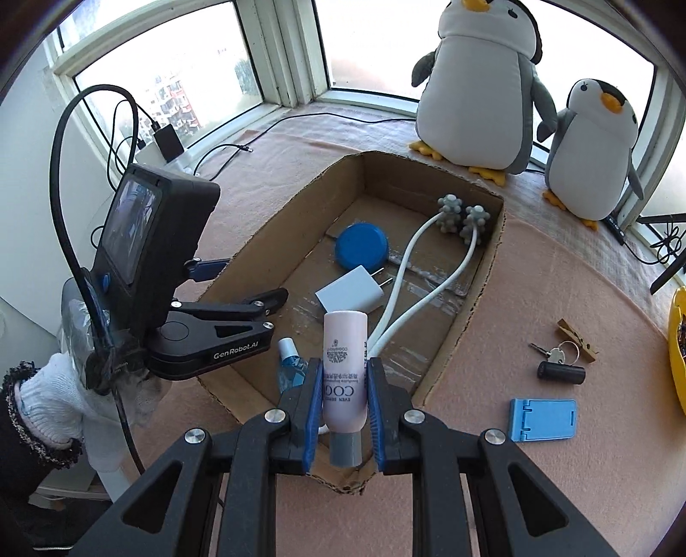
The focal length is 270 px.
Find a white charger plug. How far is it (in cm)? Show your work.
Position in the image: (350, 294)
Endpoints: (346, 274), (369, 312)
Span in pixels = √((369 - 346)² + (312 - 274)²) = 44 px
Actual span ≈ 3.7 cm
Distance from the camera = focal length × actual span / span in pixels = 270 × 3.7 / 44 = 22.7 cm
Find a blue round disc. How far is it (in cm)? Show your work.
Position in the image: (361, 252)
Endpoints: (334, 243), (389, 250)
Span in pixels = √((389 - 334)² + (250 - 243)²) = 55 px
Actual span ≈ 5.2 cm
Distance from the camera = focal length × actual span / span in pixels = 270 × 5.2 / 55 = 25.5 cm
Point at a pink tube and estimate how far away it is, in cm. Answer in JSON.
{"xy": [345, 373], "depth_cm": 10.9}
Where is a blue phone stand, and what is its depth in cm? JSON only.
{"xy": [543, 420], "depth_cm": 15.8}
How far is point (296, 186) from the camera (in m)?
0.330
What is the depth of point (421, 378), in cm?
19.2
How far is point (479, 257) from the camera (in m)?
0.233
